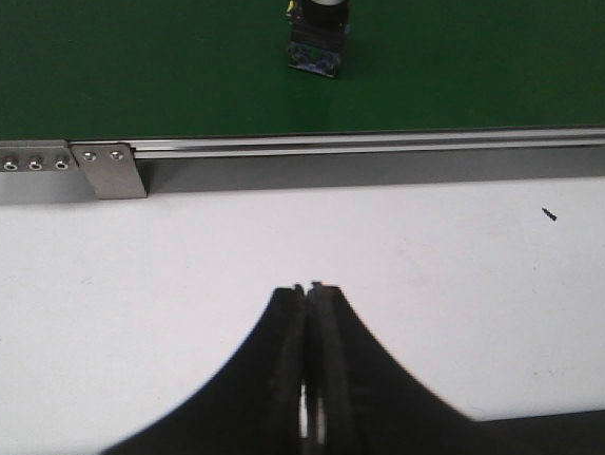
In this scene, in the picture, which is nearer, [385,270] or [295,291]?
[295,291]

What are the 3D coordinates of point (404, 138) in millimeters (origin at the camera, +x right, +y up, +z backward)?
(66, 57, -333)

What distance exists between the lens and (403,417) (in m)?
0.069

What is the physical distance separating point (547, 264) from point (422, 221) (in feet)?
0.306

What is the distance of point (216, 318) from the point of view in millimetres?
340

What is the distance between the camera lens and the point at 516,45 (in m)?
0.372

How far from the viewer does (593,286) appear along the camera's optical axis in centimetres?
37.0

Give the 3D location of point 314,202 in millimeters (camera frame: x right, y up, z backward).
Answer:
(9, 19, -382)

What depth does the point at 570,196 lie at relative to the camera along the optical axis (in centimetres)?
40.1

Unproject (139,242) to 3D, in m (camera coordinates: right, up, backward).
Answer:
(-0.112, -0.010, -0.357)

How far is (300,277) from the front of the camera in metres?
0.358

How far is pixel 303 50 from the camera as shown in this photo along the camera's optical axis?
12.89 inches

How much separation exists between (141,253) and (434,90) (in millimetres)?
228

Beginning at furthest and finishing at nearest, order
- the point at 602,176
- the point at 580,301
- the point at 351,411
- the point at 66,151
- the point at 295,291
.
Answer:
the point at 602,176 → the point at 580,301 → the point at 66,151 → the point at 295,291 → the point at 351,411

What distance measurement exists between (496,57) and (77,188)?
1.027ft

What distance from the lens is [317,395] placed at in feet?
0.315

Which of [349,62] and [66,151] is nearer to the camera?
[66,151]

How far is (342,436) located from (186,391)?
271 mm

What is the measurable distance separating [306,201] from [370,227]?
51mm

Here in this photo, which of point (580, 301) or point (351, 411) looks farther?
point (580, 301)

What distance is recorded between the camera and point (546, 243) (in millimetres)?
382

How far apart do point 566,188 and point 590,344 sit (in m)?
0.121

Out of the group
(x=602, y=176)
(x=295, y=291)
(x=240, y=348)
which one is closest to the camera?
(x=240, y=348)
